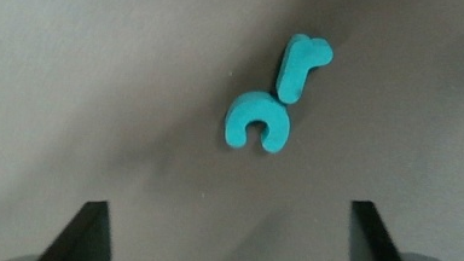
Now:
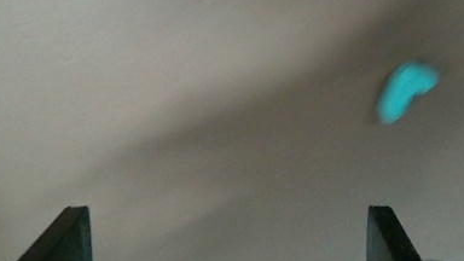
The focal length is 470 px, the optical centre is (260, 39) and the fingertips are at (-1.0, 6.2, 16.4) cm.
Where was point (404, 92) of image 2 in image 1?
[299, 67]
